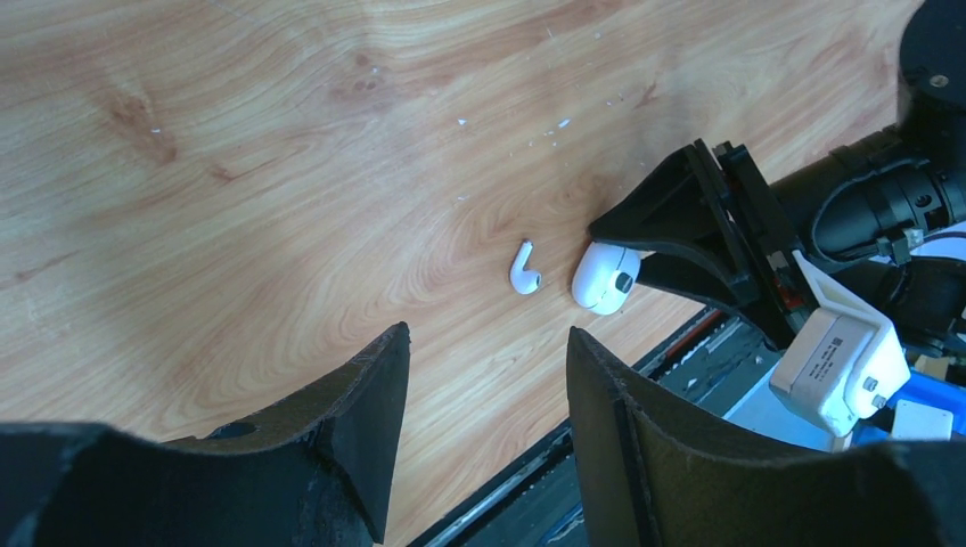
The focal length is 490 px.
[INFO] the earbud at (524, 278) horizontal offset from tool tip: 2 centimeters to the right.
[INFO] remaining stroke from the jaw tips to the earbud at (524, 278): 11 centimeters.
